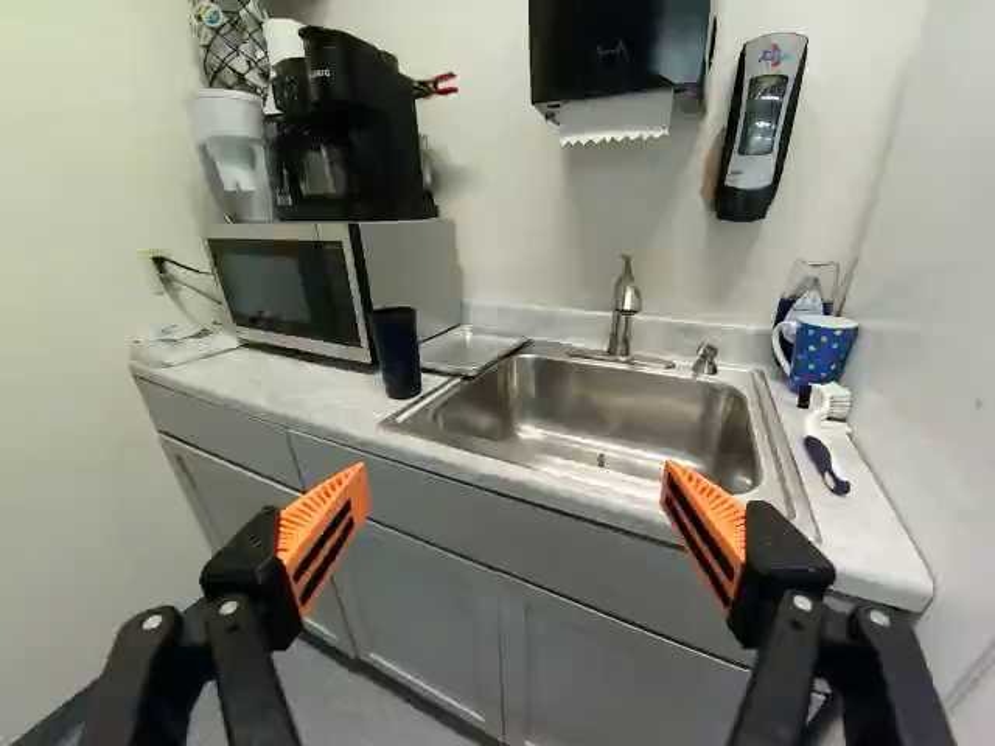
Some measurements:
- Given that the microwave near <302, 283> won't move, must the blue dotted cup go left or right to reach it?
- left
- To reach the tap, which way would the microwave near <302, 283> need to slide across the image, right or left?
- right
- If the fingers spread to 120 millimeters, is the microwave near <302, 283> too wide for them? Reply YES or NO.
- YES
